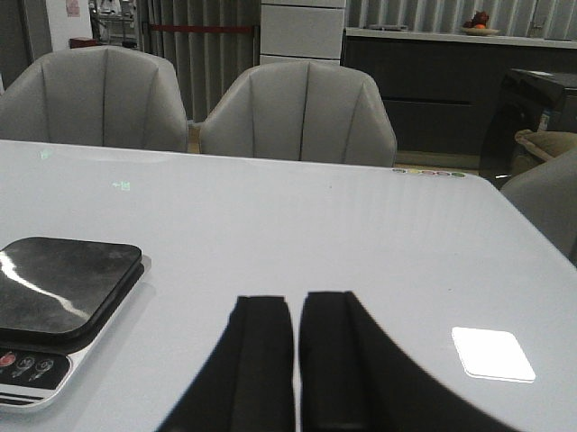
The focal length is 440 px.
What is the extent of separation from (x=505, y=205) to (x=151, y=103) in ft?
2.766

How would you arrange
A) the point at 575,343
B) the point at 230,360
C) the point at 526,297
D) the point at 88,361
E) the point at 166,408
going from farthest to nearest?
the point at 526,297, the point at 575,343, the point at 88,361, the point at 166,408, the point at 230,360

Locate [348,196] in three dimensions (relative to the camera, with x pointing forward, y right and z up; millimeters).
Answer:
(722, 102, 14)

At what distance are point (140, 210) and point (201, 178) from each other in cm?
15.6

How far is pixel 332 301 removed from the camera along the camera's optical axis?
0.366 ft

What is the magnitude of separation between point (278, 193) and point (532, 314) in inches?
15.72

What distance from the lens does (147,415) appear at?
31.5 centimetres

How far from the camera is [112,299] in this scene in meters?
0.384

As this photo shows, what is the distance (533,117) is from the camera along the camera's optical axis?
171.3 cm

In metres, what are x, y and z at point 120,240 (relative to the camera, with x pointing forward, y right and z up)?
(0.549, -0.204, -0.044)

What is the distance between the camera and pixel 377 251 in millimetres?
557

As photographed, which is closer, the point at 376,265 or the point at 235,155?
the point at 376,265

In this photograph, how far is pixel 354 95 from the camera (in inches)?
43.39

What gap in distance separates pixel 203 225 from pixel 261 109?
610 millimetres

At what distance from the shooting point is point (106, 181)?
0.733 meters

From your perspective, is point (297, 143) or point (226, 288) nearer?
point (226, 288)

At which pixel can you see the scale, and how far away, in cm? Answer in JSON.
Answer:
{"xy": [63, 292], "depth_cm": 38.3}

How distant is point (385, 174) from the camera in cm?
83.4
